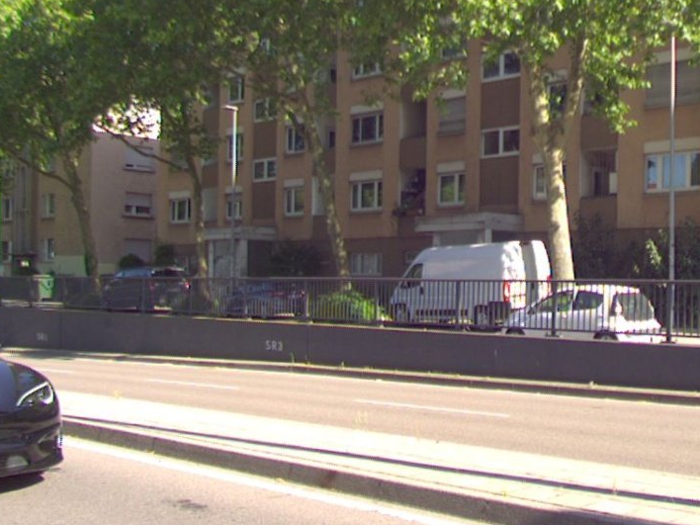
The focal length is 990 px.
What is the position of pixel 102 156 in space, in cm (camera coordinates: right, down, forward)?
(-1429, -605, 6111)

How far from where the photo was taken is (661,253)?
2769 centimetres

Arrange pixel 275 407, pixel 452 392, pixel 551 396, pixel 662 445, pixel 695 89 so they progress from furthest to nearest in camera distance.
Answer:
pixel 695 89 → pixel 452 392 → pixel 551 396 → pixel 275 407 → pixel 662 445

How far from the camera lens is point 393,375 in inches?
776

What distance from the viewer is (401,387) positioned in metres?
18.9

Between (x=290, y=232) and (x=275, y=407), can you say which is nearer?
(x=275, y=407)

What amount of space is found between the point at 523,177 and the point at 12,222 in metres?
43.3

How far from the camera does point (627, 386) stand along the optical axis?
15.6 m

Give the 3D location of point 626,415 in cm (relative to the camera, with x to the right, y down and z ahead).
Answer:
(381, 205, 1312)

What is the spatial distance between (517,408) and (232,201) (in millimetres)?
32100

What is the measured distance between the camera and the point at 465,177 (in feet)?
121

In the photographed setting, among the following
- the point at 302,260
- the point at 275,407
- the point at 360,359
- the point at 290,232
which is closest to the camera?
the point at 275,407

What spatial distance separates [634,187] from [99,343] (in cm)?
1687

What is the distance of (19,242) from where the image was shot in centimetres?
6749

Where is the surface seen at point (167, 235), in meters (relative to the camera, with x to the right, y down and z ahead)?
(-9.31, -1.36, 53.70)

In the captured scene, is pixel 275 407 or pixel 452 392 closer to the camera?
pixel 275 407

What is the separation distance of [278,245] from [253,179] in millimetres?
3974

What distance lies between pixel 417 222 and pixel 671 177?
31.2 feet

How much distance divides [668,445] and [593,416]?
10.7ft

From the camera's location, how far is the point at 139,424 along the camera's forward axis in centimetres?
1025

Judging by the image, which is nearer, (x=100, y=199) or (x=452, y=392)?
(x=452, y=392)

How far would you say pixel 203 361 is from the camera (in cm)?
2506

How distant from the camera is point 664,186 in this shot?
30.5m
